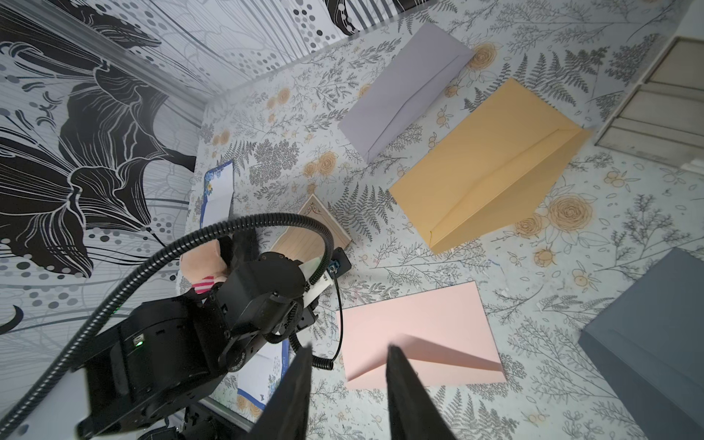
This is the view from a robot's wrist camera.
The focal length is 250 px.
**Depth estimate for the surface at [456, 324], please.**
approximately 32.3cm

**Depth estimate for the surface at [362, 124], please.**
approximately 44.8cm

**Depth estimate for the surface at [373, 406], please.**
approximately 36.1cm

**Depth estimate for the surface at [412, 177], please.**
approximately 38.6cm

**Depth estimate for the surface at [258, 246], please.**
approximately 53.5cm

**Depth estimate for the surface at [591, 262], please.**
approximately 26.9cm

